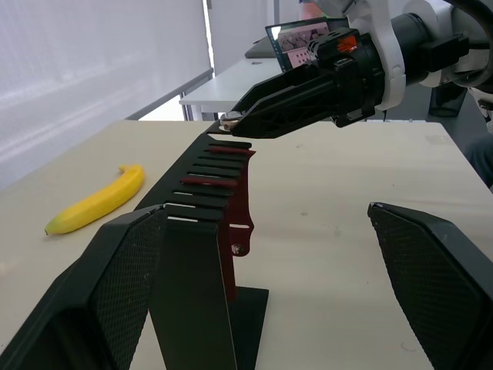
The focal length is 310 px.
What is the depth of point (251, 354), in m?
0.25
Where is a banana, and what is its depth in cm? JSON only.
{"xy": [103, 202], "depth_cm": 43.5}
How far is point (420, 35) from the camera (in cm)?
21.1
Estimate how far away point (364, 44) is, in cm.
19.9
